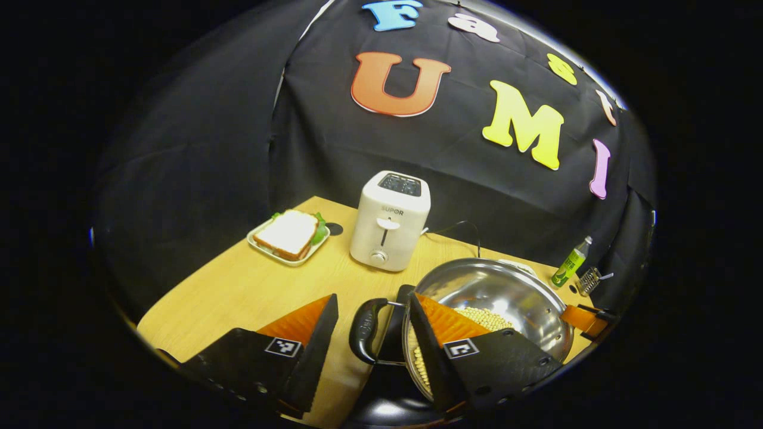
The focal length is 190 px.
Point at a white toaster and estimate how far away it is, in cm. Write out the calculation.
Location: (393, 207)
Endpoints: (358, 211), (421, 229)
Apparent size = √((421 − 358)² + (229 − 211)²) = 66 px
Real size ≈ 10.7 cm
Distance from the camera = focal length × real size ÷ apparent size = 190 × 10.7 ÷ 66 = 30.8 cm
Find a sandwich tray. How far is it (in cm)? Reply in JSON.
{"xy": [253, 243], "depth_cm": 29.0}
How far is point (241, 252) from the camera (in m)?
0.27
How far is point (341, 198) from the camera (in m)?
0.62
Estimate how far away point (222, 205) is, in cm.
46.6
